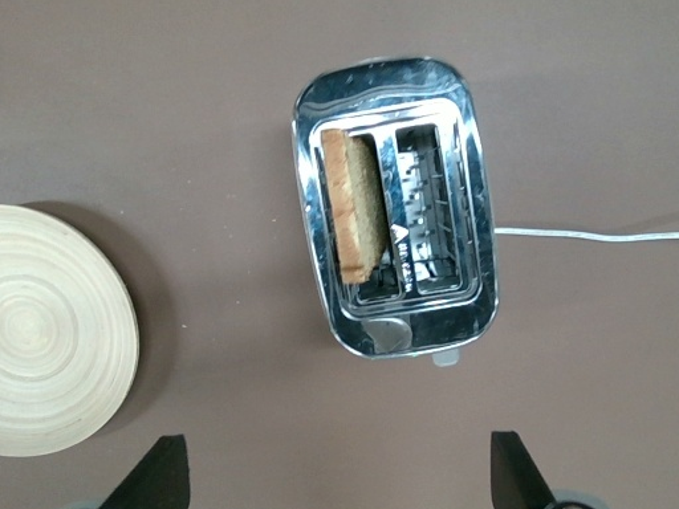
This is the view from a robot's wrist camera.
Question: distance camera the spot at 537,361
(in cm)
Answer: 60.2 cm

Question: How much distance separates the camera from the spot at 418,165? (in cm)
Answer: 43.6 cm

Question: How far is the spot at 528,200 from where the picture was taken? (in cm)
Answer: 57.7 cm

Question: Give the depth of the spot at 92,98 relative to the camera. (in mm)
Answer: 605 mm

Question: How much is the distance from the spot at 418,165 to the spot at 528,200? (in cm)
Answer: 20.6 cm

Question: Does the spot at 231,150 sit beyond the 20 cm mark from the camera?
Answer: yes

